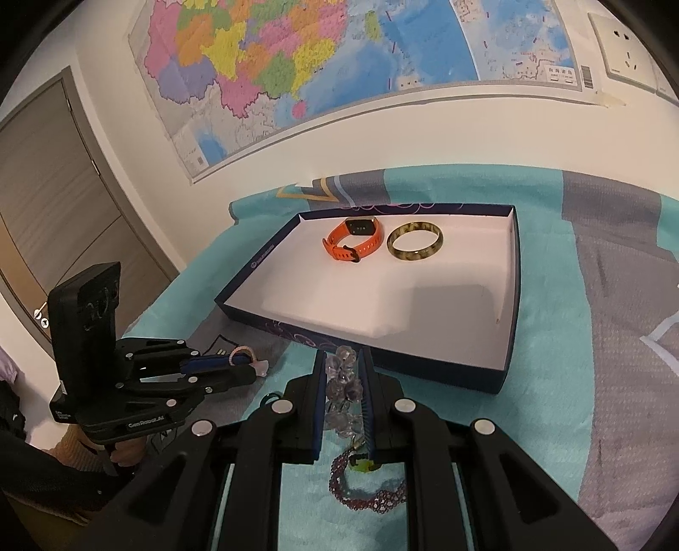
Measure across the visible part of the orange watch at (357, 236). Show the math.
Physical span ~ 6.7 cm
Endpoints: (332, 256), (378, 221)
Apparent span = sqrt((378 - 332)**2 + (256 - 221)**2) = 58 px
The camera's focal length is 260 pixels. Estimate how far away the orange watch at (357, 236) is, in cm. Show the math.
Depth = focal length * physical span / apparent span = 260 * 6.7 / 58 = 30.0 cm
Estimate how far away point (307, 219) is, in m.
0.38
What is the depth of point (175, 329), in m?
0.34
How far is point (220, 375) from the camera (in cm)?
17.0
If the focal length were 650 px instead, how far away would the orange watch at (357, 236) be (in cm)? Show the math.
Depth = focal length * physical span / apparent span = 650 * 6.7 / 58 = 75.1 cm
